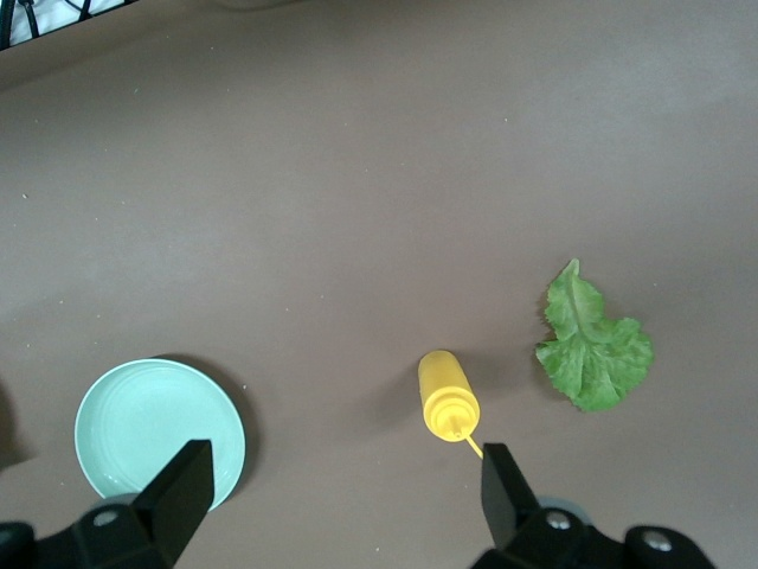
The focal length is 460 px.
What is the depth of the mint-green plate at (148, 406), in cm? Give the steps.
Real size: about 19.6 cm
Edges: (76, 422), (245, 440)
Size in pixels = sqrt((245 - 76)^2 + (440 - 422)^2) = 170 px
Distance from the camera = focal length * real size / size in pixels = 460 * 19.6 / 170 = 53.0 cm
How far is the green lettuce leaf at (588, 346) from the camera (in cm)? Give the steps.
Real size: about 13.7 cm
Edges: (548, 305), (630, 389)
Size in pixels = sqrt((630 - 548)^2 + (389 - 305)^2) = 117 px
Distance from the camera = focal length * real size / size in pixels = 460 * 13.7 / 117 = 53.9 cm
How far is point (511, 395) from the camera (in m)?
0.526
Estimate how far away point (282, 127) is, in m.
0.498
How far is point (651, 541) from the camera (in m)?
0.095
